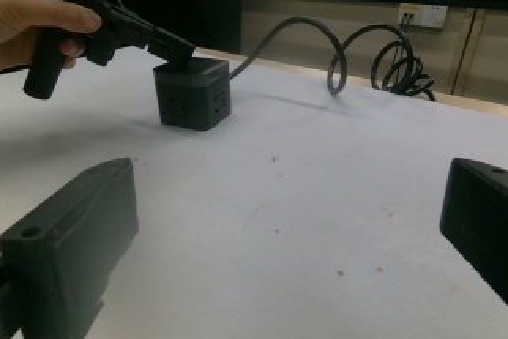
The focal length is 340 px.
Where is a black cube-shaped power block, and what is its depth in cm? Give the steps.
Location: (193, 96)
Edge pixels: (156, 93), (229, 93)
Span in the image = 229 − 156 = 73 px
Real span ≈ 7.1 cm
Distance = focal length × real span ÷ span in the image = 340 × 7.1 ÷ 73 = 33.1 cm
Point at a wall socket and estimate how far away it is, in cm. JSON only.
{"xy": [422, 13], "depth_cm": 130.4}
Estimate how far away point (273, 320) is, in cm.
16.1
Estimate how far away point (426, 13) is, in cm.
129.6
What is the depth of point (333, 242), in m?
0.20
